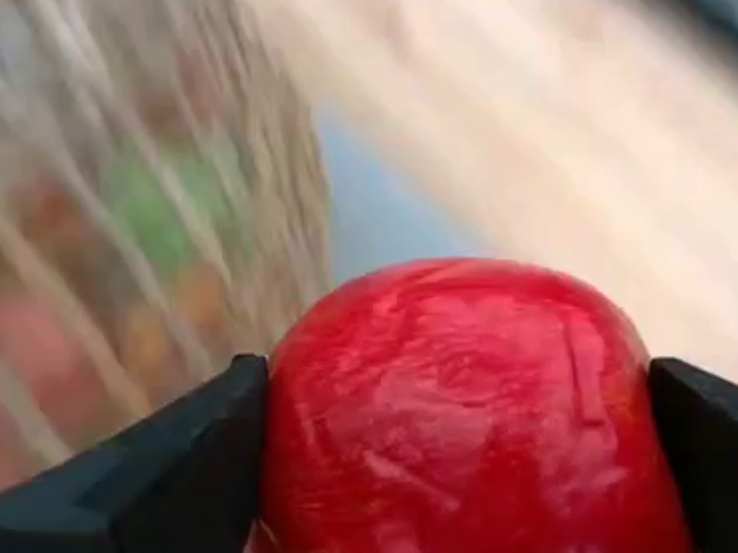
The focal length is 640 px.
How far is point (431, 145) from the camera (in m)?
0.402
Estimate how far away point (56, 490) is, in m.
0.062
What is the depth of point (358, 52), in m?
0.434
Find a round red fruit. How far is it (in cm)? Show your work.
Position in the image: (471, 444)
Edge pixels: (264, 441), (659, 441)
Size in pixels = 659 - 264 = 395 px
Physical size ≈ 5.8 cm
Distance from the camera = focal length · physical size / size in pixels = 640 · 5.8 / 395 = 9.4 cm
